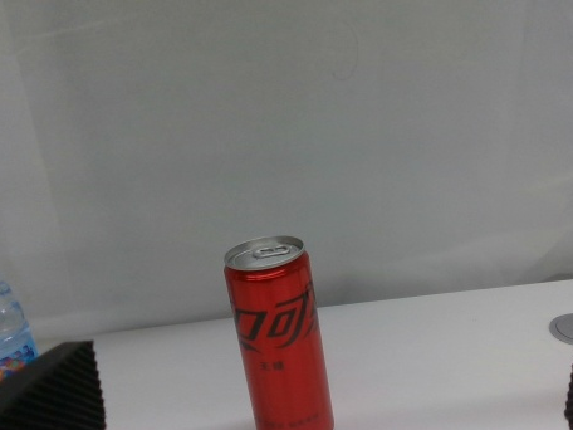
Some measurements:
How far is it from the fingertips to the can at (280, 342)? Tell me briefly.
Answer:
About 24.5 centimetres straight-line.
